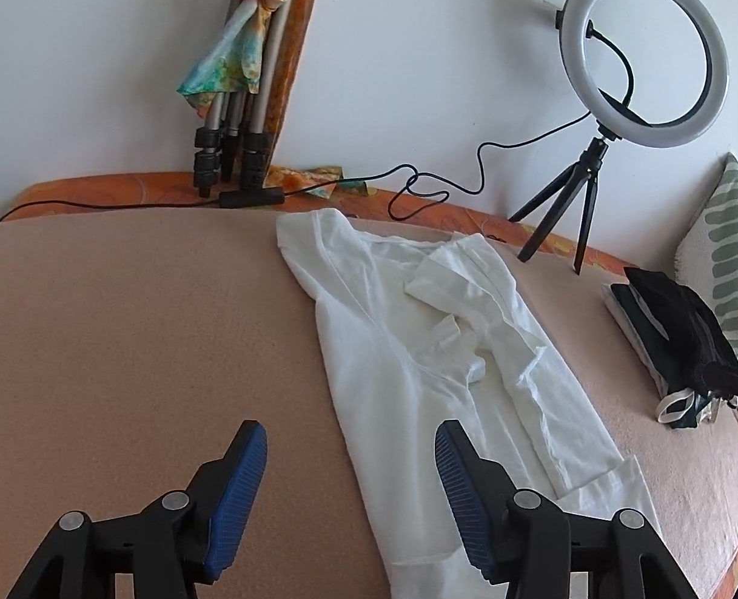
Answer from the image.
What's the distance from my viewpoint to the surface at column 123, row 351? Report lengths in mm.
Approx. 204 mm
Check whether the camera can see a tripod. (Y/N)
Y
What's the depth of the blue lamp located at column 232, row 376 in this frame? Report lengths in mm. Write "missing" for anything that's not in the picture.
missing
